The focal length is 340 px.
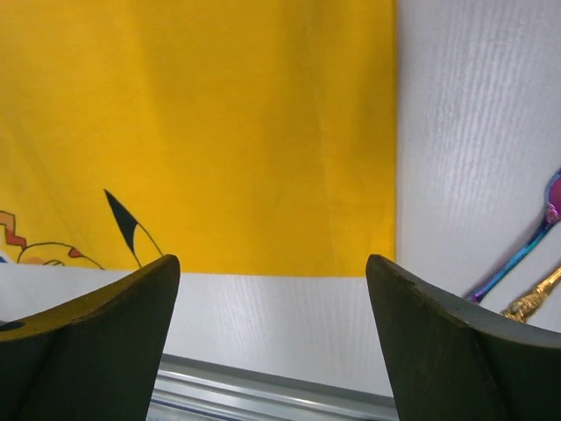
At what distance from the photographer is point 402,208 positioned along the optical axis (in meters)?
0.213

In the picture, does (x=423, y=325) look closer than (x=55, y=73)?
Yes

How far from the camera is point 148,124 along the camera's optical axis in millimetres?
228

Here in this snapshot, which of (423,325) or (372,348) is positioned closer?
(423,325)

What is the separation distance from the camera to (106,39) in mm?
206

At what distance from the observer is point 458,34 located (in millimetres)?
161

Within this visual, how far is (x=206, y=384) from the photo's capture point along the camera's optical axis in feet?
1.229

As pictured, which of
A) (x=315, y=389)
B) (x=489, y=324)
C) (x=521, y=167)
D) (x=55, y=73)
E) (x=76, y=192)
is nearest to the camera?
(x=489, y=324)

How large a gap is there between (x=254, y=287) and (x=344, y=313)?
7.4 centimetres

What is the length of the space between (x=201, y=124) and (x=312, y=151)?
73mm

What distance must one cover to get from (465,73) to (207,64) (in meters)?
0.139

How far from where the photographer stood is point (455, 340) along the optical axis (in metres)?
0.077

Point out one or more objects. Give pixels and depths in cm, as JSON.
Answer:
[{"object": "fork", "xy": [525, 250], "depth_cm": 20.6}, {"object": "spoon", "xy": [534, 299], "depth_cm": 22.0}]

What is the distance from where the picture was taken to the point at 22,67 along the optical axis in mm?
231

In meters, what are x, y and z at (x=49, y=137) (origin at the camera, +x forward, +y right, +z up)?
(0.256, -0.174, 0.057)

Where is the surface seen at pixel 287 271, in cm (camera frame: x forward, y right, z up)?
(26.2, 0.6, -4.4)

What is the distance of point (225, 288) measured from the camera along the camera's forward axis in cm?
29.0

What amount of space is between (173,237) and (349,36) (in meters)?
0.192
